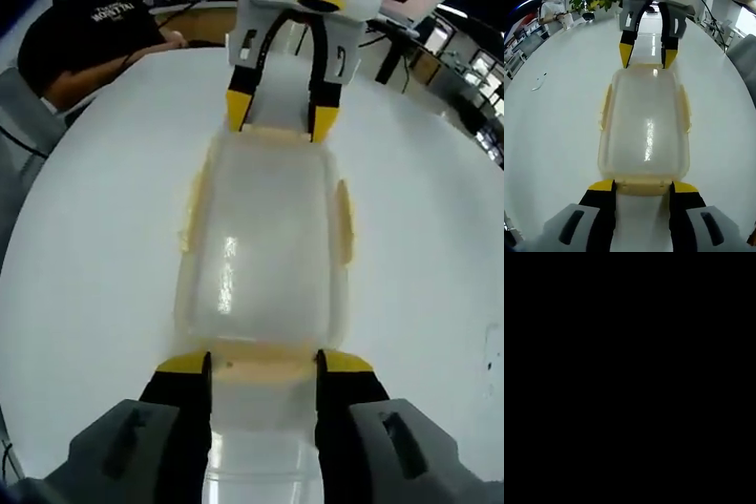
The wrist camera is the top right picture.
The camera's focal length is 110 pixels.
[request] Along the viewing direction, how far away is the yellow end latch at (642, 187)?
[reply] The yellow end latch at (642, 187) sits about 10.4 centimetres away.
